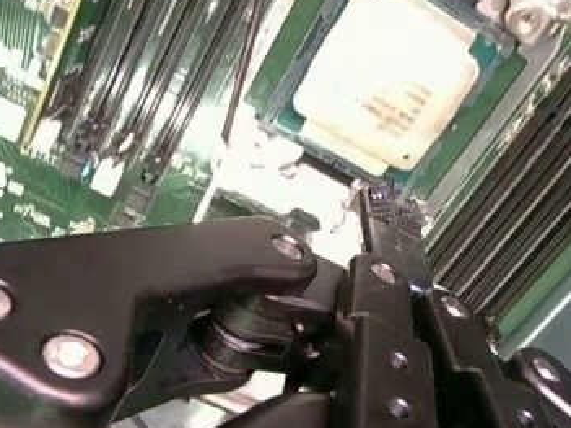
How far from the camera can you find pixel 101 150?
0.194 meters

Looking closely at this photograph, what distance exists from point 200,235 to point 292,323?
0.86 inches

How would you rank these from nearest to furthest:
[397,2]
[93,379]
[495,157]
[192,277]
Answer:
1. [93,379]
2. [192,277]
3. [397,2]
4. [495,157]

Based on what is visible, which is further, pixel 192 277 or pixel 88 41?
pixel 88 41

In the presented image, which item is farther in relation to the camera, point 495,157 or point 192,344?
point 495,157

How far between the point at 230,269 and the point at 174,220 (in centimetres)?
11.9

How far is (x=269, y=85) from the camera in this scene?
19.1cm

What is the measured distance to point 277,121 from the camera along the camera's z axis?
192 mm

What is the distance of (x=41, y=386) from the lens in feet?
0.213

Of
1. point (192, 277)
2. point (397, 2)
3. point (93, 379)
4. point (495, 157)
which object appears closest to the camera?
point (93, 379)

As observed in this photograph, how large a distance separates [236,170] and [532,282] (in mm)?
107

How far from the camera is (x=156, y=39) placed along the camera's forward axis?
0.611 feet

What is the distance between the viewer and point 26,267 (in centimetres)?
8.0

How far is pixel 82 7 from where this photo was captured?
15.6 centimetres

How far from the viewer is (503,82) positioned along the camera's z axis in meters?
0.188

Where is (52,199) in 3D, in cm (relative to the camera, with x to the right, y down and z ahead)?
(-7.5, -0.4, 21.5)

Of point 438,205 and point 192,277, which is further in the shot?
point 438,205

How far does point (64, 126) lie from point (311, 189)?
7.4 centimetres

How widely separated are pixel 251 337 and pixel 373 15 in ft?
0.338

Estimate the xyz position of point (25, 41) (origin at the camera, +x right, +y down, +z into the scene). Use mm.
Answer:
(-74, -49, 193)

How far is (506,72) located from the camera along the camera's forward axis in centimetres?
18.7

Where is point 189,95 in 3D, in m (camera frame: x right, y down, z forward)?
(-0.028, -0.035, 0.194)
